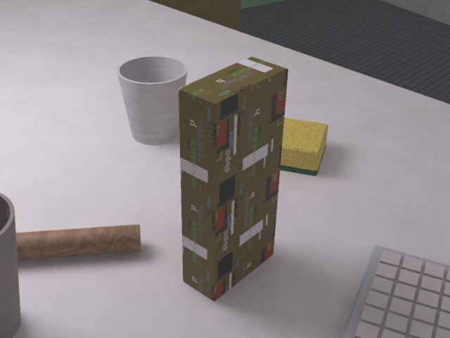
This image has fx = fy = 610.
How far away from the viewer does the cup @ (152, 99) sit? Reply in plain English. Answer: 69.4 cm.
Which one is closer up, the spot at pixel (135, 248) or the spot at pixel (135, 337)? Reply in plain English. Answer: The spot at pixel (135, 337), I think.
Which of the box @ (230, 172) and the spot at pixel (53, 189) is at the front, depth-wise? Reply in plain English. Answer: The box @ (230, 172) is closer to the camera.
How far does the camera sit from the spot at pixel (17, 328)? Reply in plain English. Answer: Looks like 48.6 cm.
How far would I have to move to get from the cup @ (152, 99) to the box @ (230, 172) in a straight line? Reply in plain English. Answer: roughly 26.0 cm
